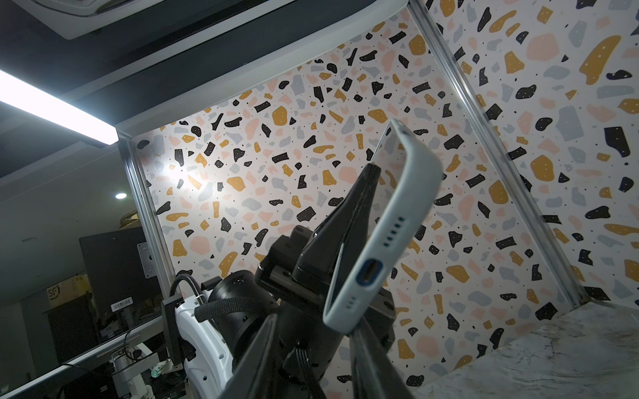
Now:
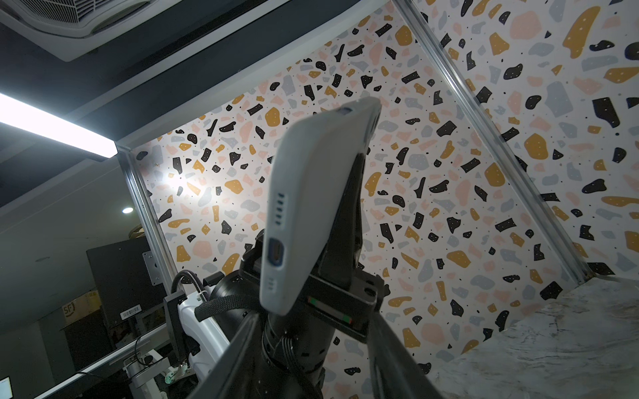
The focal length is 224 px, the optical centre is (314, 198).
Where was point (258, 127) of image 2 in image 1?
[264, 125]
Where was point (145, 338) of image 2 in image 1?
[135, 332]
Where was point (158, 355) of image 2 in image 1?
[147, 349]
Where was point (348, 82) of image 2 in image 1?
[358, 87]
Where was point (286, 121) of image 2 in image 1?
[293, 121]
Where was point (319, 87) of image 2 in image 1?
[328, 89]
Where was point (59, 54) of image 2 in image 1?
[60, 31]
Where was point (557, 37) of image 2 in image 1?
[574, 62]
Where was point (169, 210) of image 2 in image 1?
[168, 203]
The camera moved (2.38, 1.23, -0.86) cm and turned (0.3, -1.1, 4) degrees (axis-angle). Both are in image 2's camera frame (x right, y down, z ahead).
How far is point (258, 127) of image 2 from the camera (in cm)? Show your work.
Match in image 1: (264, 125)
Lens distortion: small
With the camera's turn undone = (264, 125) rotated by (-0.3, 1.1, -4) degrees = (264, 130)
Parallax in x = 264 - 258 = 6 px, too small to triangulate
Estimated depth: about 75.9 cm
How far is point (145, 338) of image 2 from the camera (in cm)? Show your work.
Match in image 1: (135, 332)
Lens distortion: small, but non-square pixels can throw off triangulation
Estimated depth: about 67.0 cm
